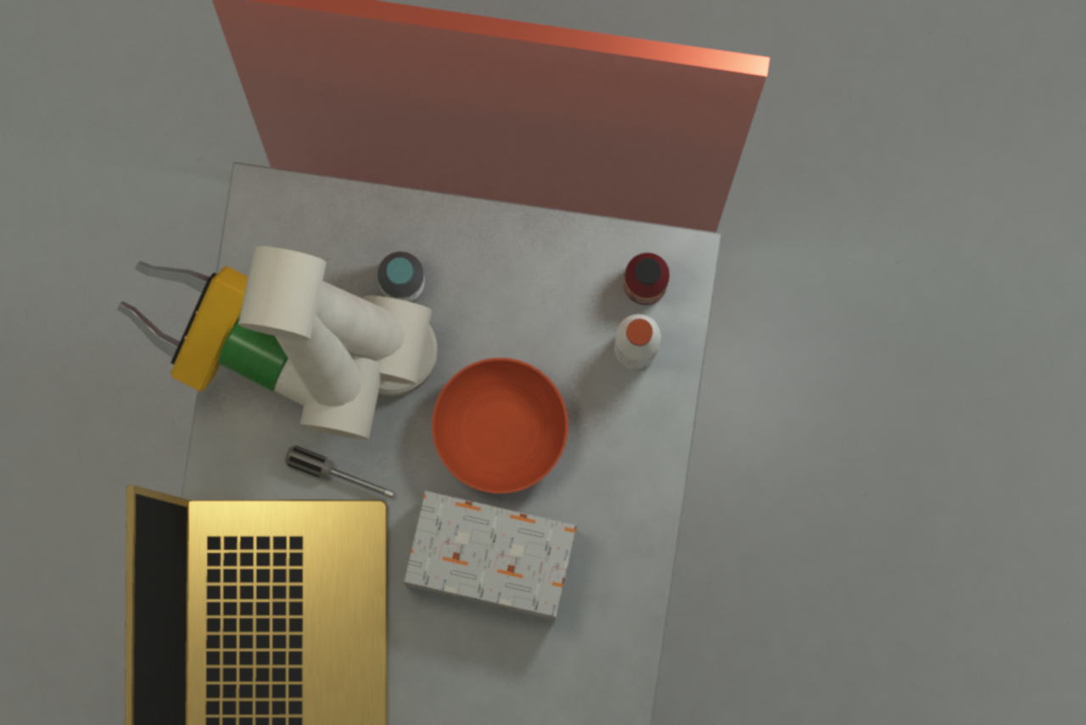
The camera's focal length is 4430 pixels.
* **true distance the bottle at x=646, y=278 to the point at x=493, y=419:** 0.26 meters
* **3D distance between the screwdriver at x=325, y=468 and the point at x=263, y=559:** 0.13 meters
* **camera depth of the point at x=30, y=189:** 6.12 meters
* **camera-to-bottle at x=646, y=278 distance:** 5.07 meters
